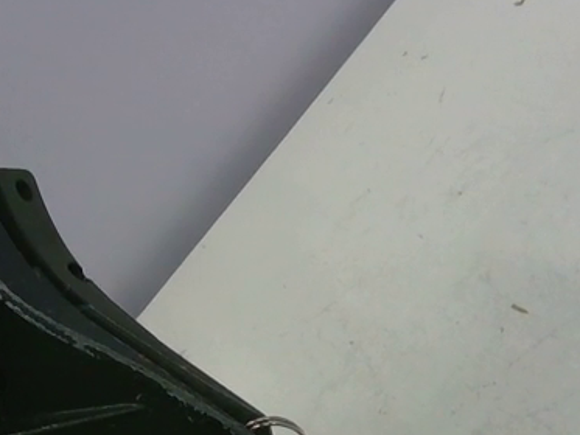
distance from camera to the surface at (x=478, y=347)?
(a) 0.831 m (b) 0.381 m (c) 1.815 m (d) 0.174 m
Answer:
b
Estimate the camera's range to the surface at (x=241, y=146).
(a) 0.756 m (b) 0.434 m (c) 1.320 m (d) 2.303 m
Answer:
a
Say how far the surface at (x=333, y=302) is from the surface at (x=478, y=347).
(a) 0.131 m (b) 0.443 m (c) 0.241 m
Answer:
a
What distance is there between the surface at (x=503, y=277) and the surface at (x=328, y=185)?
(a) 0.807 m (b) 1.561 m (c) 0.216 m (d) 0.417 m
Answer:
c
Distance of the surface at (x=356, y=302) relative to the surface at (x=241, y=146)?
(a) 0.665 m (b) 0.344 m
Answer:
b
How far from the camera would you say the surface at (x=182, y=14) is?
(a) 0.676 m (b) 0.317 m (c) 0.070 m (d) 0.149 m
Answer:
a
Taking the surface at (x=356, y=302) as the closer one, how much farther is the surface at (x=328, y=185)?
(a) 0.032 m (b) 0.112 m (c) 0.060 m
Answer:
b
